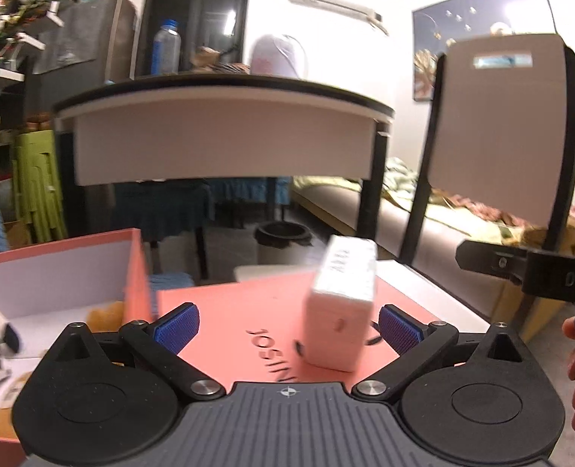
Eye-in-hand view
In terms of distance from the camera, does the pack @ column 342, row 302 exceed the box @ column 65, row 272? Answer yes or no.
no

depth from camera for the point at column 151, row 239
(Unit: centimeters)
The depth of the point at column 151, row 239 is 103.6 cm.

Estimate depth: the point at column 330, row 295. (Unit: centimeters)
Relative to the camera, the point at column 330, row 295 sits at a depth of 19.9 cm.

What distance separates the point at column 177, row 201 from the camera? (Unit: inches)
The estimated depth of the point at column 177, row 201 from the camera is 40.3 in.

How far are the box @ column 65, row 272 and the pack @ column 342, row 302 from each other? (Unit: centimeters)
The estimated distance from the pack @ column 342, row 302 to the box @ column 65, row 272 is 34.3 cm.

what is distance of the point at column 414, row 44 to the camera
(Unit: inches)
Along the camera's viewing axis, the point at column 414, row 44 is 79.3 in out.

